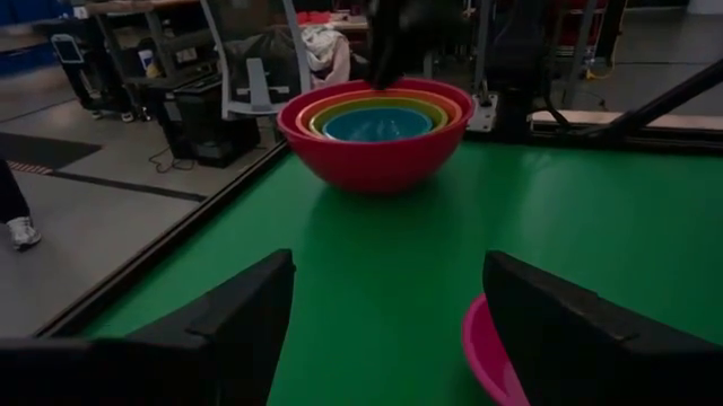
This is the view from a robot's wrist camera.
Suppose someone pokes the pink bowl at 482,345 so it slides right in the picture; does it go away from the centre or toward the centre of the frame?
Away from the centre

Is the pink bowl at 482,345 closer to the image's right edge than to its left edge?
Yes

